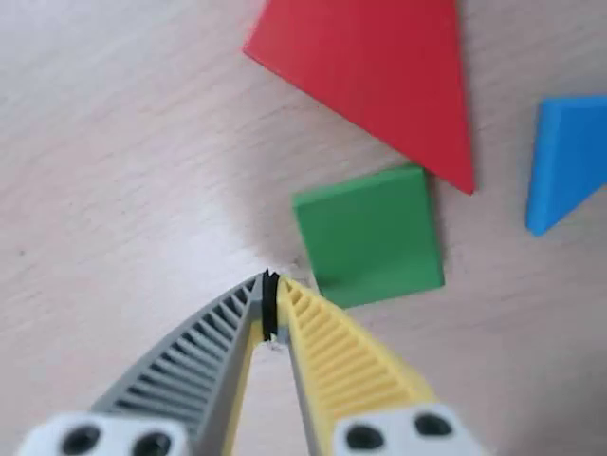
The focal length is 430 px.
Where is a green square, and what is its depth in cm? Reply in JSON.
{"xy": [370, 238], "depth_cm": 12.4}
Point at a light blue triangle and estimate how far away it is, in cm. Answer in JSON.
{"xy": [569, 153], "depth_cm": 10.9}
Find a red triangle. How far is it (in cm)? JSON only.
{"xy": [379, 77], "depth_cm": 10.5}
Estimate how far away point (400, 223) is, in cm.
12.1
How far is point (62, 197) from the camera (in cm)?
13.1
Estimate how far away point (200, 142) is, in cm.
12.2
